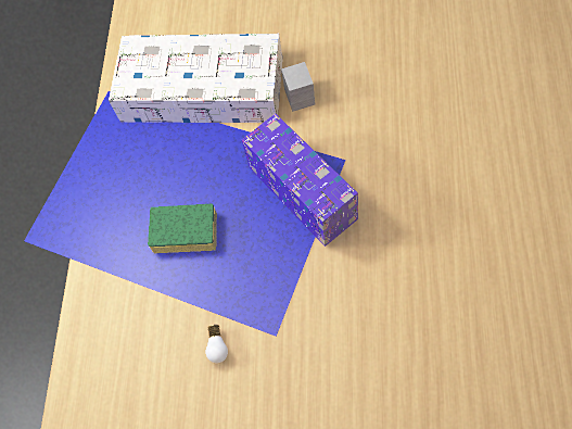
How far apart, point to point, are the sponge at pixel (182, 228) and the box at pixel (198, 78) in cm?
about 24.1 centimetres
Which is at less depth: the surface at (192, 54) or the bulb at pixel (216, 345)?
the bulb at pixel (216, 345)
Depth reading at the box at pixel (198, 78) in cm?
about 110.0 centimetres
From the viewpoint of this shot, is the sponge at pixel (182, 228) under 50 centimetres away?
nope
